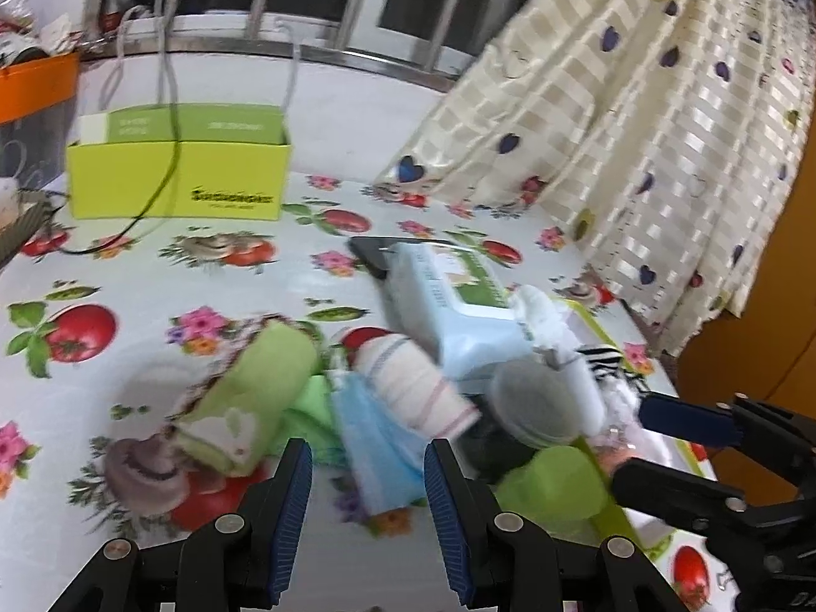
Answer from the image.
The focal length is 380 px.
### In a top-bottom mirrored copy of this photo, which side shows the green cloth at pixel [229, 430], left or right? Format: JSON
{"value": "left"}

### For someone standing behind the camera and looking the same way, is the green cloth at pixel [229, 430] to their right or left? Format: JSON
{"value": "left"}

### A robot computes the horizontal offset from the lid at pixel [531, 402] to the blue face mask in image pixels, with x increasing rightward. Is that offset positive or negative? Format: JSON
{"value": "negative"}

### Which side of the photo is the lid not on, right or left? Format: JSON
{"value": "left"}

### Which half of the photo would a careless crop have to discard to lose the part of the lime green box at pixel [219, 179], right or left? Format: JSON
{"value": "left"}

